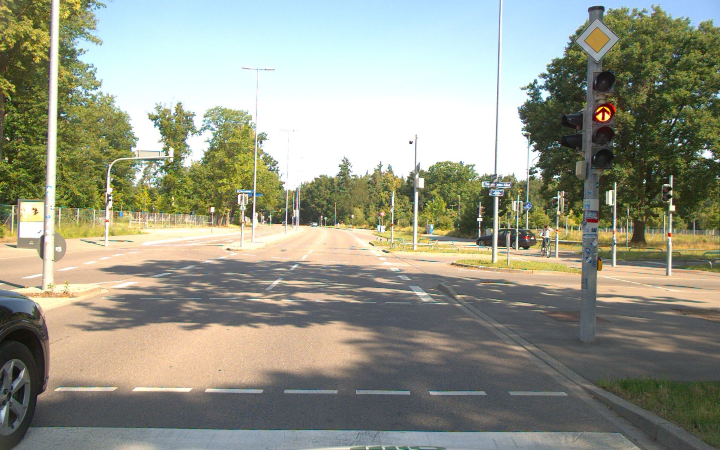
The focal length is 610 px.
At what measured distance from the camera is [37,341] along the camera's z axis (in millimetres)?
4352

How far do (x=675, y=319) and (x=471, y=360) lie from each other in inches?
195

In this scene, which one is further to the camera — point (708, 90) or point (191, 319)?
point (708, 90)

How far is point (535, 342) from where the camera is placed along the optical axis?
792 centimetres

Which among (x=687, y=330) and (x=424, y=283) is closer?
(x=687, y=330)

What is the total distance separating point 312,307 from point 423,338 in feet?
10.8

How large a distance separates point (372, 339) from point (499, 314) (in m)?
3.10

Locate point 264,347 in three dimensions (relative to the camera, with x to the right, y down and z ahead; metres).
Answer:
(-1.25, 1.48, 7.47)

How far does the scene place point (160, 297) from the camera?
12078mm

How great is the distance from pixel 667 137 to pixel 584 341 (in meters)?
52.0

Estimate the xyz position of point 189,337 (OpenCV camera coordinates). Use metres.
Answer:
(-2.33, 1.46, 8.02)

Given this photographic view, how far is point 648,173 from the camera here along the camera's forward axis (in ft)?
184

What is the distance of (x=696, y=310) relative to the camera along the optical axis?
36.8 feet

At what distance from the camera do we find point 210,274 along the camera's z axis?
17.6m

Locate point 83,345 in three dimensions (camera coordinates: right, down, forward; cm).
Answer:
(-353, 147, 756)

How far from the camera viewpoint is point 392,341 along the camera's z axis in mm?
7804

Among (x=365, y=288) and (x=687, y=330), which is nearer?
(x=687, y=330)

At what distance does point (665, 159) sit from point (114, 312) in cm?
4606

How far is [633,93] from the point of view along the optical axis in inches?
1847

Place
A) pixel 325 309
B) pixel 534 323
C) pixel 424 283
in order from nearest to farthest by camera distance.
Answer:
pixel 534 323 < pixel 325 309 < pixel 424 283

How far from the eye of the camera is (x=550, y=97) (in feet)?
188

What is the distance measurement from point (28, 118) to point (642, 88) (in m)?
46.5

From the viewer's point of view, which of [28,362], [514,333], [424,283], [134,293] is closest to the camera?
[28,362]
